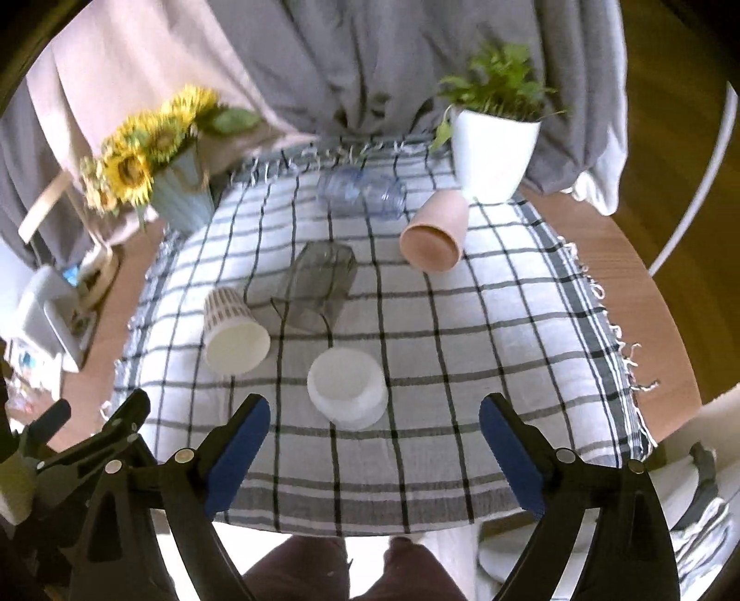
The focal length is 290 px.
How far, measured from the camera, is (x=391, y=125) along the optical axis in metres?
0.458

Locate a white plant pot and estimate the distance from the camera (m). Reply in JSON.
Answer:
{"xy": [493, 148], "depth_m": 0.328}

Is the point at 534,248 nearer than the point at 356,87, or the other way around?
the point at 534,248

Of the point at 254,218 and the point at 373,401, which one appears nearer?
the point at 373,401

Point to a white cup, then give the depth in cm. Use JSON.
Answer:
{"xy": [348, 392], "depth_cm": 21.4}

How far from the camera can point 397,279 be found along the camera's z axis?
1.138 feet

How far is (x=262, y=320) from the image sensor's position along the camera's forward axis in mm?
335

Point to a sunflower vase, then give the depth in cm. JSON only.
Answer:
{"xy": [181, 194], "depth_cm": 38.1}

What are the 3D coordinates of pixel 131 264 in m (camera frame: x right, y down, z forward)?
(-0.550, -0.121, 0.462)

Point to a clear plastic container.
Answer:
[363, 194]

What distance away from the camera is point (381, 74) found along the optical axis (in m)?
0.342

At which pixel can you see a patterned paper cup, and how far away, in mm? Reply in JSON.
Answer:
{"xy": [234, 335], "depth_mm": 263}

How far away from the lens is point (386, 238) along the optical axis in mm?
387

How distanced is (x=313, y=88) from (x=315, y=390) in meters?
0.496

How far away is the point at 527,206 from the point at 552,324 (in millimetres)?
224

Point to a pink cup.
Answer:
(435, 231)

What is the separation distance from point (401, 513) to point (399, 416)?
0.095 meters

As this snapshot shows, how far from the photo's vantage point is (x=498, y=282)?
330 mm

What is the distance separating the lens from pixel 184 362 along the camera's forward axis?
31.2 cm

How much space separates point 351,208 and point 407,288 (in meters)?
0.153

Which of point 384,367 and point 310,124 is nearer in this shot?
point 384,367

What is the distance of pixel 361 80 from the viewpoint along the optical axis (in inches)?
15.07

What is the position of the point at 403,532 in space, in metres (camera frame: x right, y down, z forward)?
(0.026, 0.192, 0.201)
